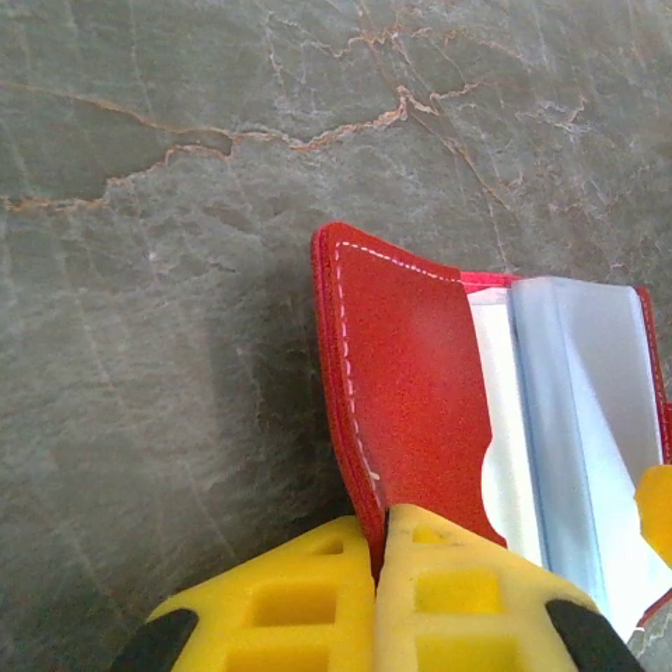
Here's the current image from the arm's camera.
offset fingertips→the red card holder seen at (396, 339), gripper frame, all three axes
Should be 0.2 cm right, 2.7 cm up and 2.3 cm forward.
